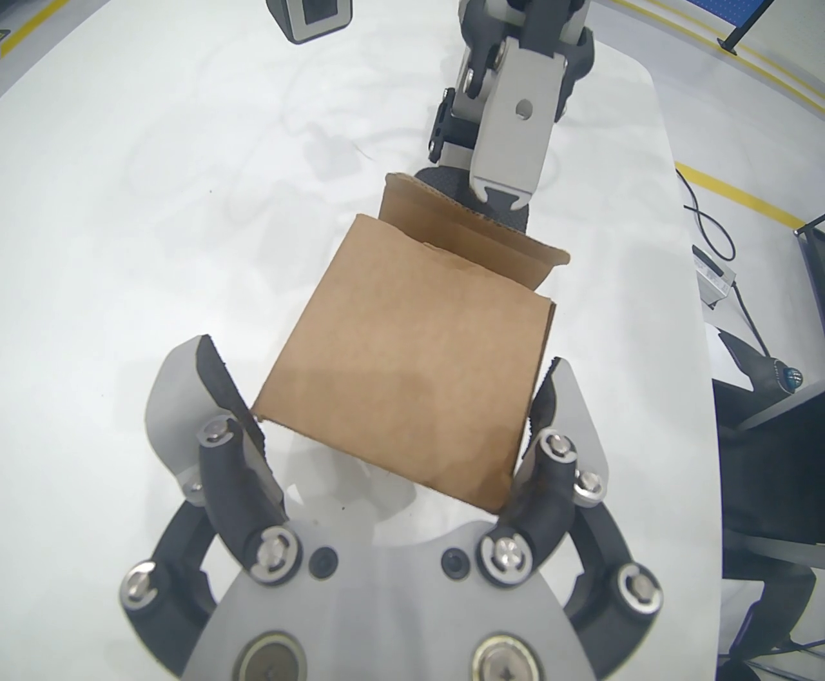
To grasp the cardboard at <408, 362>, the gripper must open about 8 centimetres.
